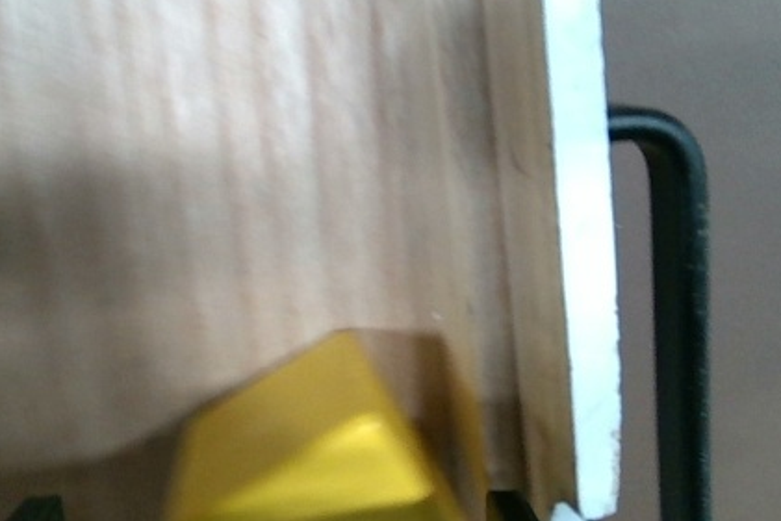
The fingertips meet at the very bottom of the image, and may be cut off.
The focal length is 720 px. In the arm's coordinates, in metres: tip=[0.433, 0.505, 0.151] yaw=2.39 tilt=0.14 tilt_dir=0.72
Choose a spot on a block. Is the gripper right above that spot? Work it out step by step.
Block: at (312, 510)
Spot straight below the gripper: (276, 505)
Error right in the picture ≈ 0.008 m
Error up in the picture ≈ 0.006 m
Picture right, in the arm's axes = (cos(yaw), sin(yaw)) = (cos(2.39), sin(2.39)) = (-0.731, 0.683)
Picture up, in the arm's axes = (-sin(yaw), cos(yaw)) = (-0.683, -0.731)
Move = error right × picture right + error up × picture up = 0.008 × (-0.731, 0.683) + 0.006 × (-0.683, -0.731) = (-0.010, 0.001) m
New position = tip + move = (0.433, 0.505) + (-0.010, 0.001) = (0.423, 0.506) m
Length of the move = √((-0.010)² + 0.001²) = 0.010 m
Lined up (within 0.02 m)? 0.010 < 0.02, so yes
